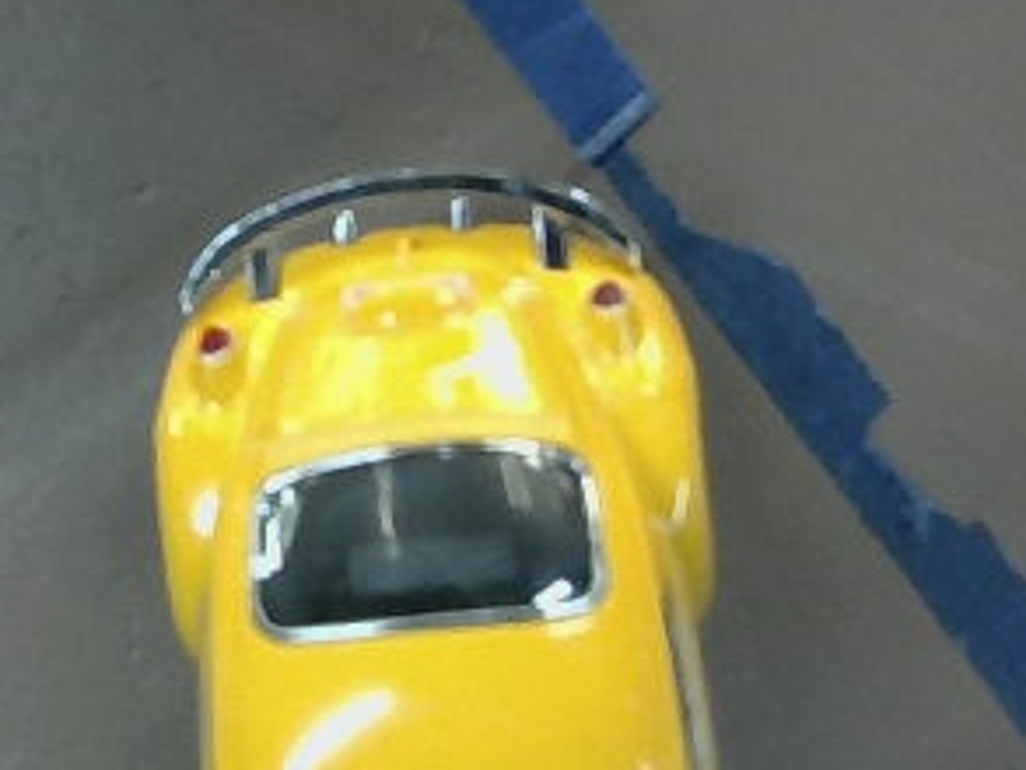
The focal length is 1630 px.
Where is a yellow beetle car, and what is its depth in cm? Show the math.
Position in the image: (435, 516)
Edge pixels: (200, 688), (700, 655)
Size in the image = √((700 − 200)² + (688 − 655)²) = 501 px
Actual size ≈ 4.0 cm
Depth = focal length × actual size ÷ size in the image = 1630 × 4.0 ÷ 501 = 13.0 cm
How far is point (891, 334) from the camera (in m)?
0.177
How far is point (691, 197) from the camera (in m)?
0.176
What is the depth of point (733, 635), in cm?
18.1
